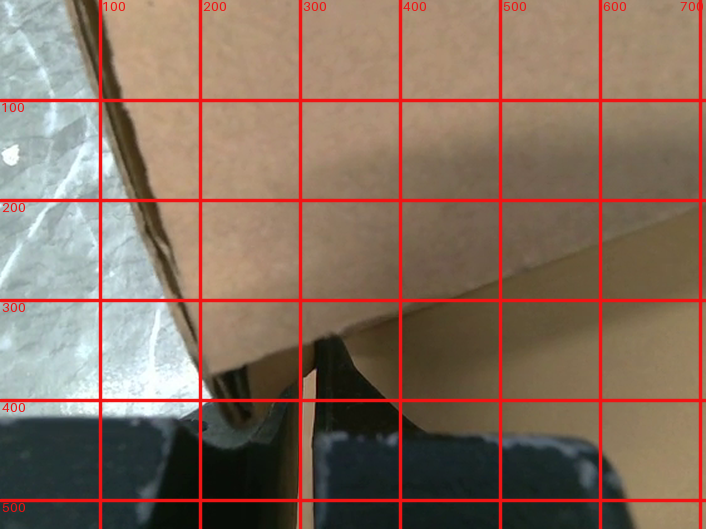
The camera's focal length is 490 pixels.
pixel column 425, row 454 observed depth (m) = 0.03
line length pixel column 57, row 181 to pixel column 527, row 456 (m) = 0.26
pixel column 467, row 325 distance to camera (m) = 0.23
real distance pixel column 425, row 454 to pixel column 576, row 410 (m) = 0.23
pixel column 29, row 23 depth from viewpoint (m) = 0.26
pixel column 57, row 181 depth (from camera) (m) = 0.24
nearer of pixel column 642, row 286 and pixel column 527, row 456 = pixel column 527, row 456
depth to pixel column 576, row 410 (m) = 0.23
